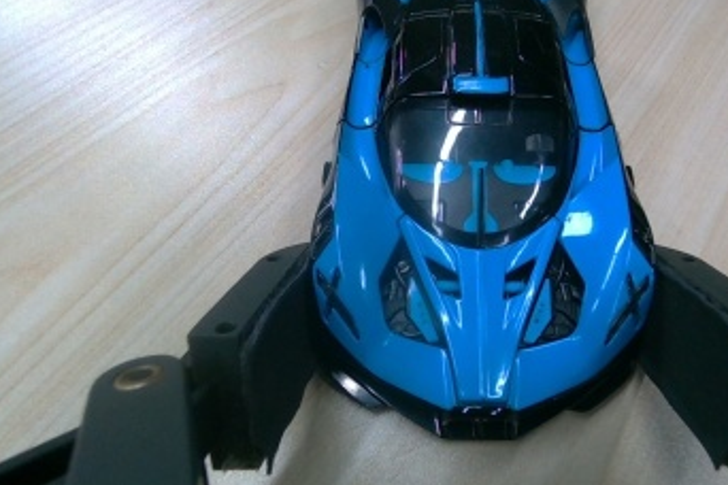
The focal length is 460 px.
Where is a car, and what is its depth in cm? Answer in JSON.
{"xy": [482, 239], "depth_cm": 9.1}
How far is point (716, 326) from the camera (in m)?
0.066
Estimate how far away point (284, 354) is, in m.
0.076
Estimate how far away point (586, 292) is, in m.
0.087
